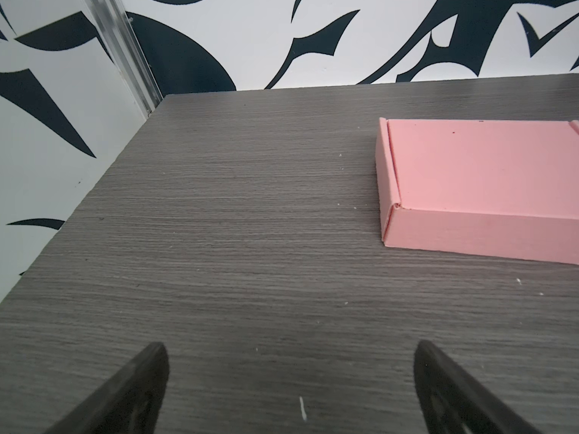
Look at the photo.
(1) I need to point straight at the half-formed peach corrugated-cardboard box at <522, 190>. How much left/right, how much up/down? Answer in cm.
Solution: right 15.7 cm, up 2.4 cm
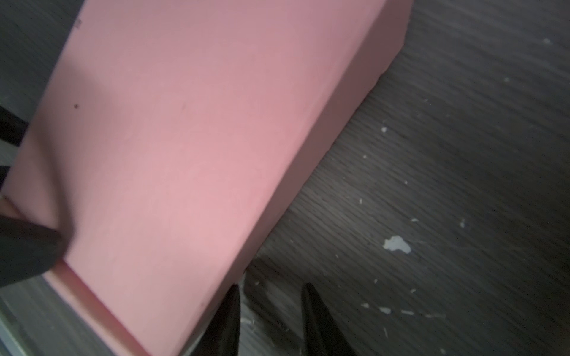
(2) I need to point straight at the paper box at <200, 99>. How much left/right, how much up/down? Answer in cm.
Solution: left 2.5 cm, up 7.9 cm
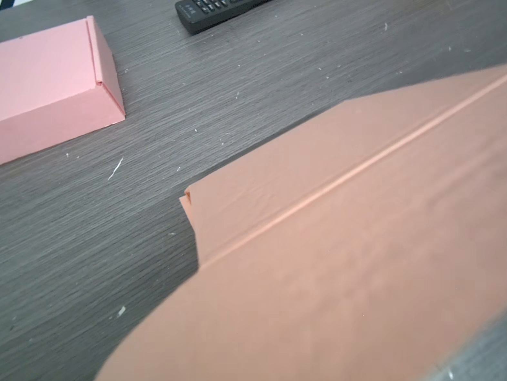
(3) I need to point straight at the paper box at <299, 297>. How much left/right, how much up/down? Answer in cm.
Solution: right 1.3 cm, up 4.2 cm
